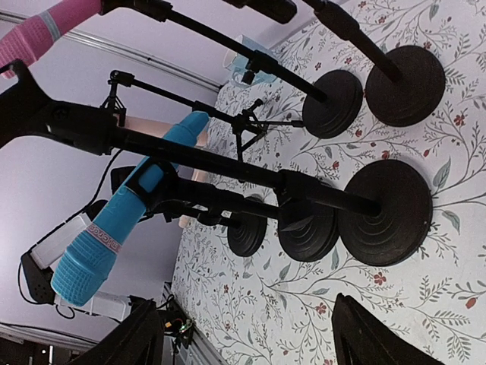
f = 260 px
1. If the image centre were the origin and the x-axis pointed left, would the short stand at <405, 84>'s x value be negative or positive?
negative
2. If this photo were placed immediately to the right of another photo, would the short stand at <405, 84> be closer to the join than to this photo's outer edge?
no
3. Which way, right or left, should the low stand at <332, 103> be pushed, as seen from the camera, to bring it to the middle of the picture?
left
